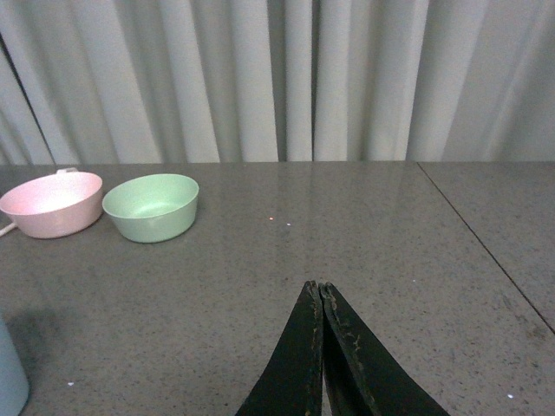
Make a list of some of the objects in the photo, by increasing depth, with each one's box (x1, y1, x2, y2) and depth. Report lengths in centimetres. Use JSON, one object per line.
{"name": "pink bowl", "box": [0, 172, 102, 238], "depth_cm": 49.6}
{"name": "green bowl", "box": [102, 174, 199, 243], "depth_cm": 49.6}
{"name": "white curtain", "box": [0, 0, 555, 165], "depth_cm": 57.8}

